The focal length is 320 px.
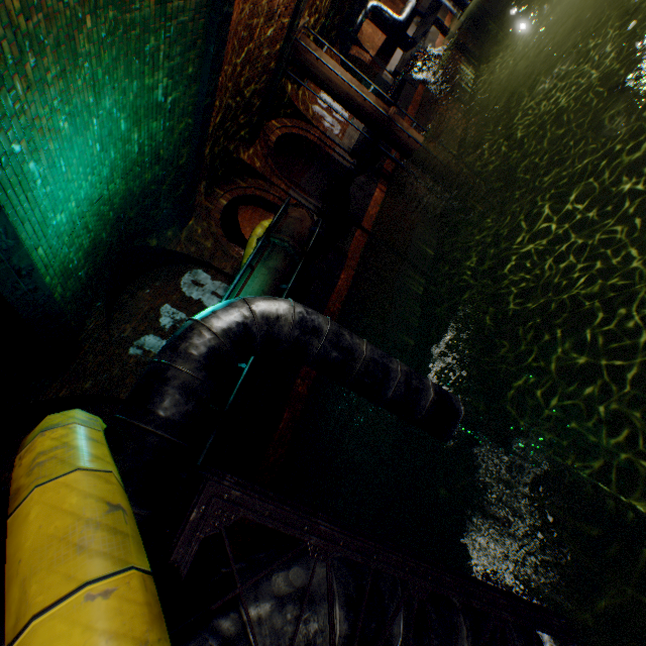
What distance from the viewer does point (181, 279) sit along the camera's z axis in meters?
10.8

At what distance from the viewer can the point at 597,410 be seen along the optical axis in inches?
257

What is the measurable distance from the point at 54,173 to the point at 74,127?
0.67m

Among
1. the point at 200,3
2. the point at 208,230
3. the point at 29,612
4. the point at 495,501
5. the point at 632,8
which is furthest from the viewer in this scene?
the point at 632,8

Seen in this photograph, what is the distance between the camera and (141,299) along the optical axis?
10.0 m

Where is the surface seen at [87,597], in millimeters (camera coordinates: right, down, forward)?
(-772, 898, 1059)

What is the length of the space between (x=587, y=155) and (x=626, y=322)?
22.7ft

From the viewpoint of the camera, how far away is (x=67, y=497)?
1.33 m

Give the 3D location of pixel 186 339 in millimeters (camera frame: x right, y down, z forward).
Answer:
(-1187, 145, 2803)

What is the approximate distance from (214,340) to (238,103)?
9999mm

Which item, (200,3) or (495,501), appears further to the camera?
(495,501)

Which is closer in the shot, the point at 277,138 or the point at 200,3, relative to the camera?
the point at 200,3

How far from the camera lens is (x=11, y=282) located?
416cm

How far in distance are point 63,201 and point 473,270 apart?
39.3 ft

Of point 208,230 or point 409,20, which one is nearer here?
point 208,230

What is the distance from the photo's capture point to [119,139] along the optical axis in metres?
5.47

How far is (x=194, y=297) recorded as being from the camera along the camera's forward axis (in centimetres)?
1080

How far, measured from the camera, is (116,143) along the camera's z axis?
546 cm

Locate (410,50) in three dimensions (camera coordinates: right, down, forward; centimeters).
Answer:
(651, -2028, 2408)

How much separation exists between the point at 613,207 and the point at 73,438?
1207cm

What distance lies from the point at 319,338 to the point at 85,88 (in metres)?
4.50

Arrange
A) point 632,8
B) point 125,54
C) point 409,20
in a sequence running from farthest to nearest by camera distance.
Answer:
point 409,20 > point 632,8 > point 125,54

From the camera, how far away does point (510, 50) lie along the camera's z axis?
71.2ft
